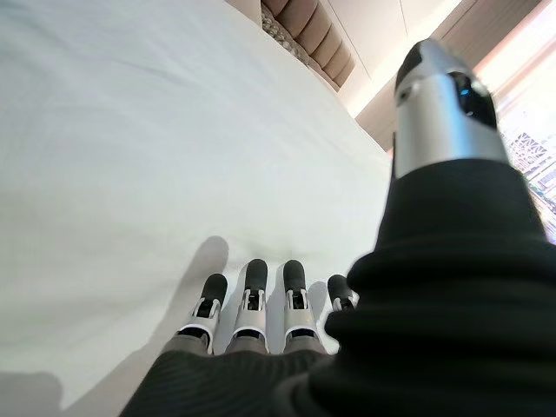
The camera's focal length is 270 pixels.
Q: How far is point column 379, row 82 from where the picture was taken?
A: roughly 271.7 centimeters
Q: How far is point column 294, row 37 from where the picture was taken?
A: roughly 150.2 centimeters
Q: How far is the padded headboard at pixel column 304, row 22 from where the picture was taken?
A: roughly 146.5 centimeters
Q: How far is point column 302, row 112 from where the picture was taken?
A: roughly 34.0 centimeters
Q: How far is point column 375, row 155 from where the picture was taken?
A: roughly 41.0 centimeters
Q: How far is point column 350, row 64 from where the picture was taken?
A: roughly 202.7 centimeters
